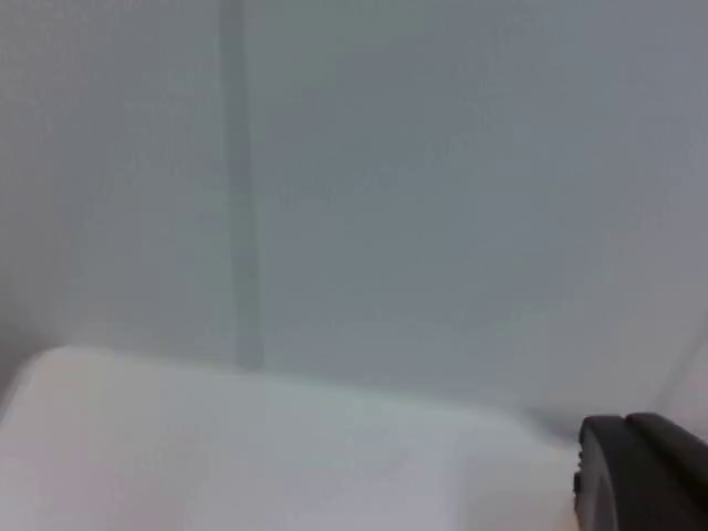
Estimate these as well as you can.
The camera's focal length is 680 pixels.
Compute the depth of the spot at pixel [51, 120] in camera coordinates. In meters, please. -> 0.519 m, roughly.
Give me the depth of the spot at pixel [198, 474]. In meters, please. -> Looks like 0.604 m.
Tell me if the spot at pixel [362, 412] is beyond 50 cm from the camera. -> Yes
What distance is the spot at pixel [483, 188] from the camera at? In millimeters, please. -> The depth is 513 mm.
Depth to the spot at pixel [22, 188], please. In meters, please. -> The camera is 0.574 m from the spot at pixel [22, 188].
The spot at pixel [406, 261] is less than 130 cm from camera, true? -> Yes
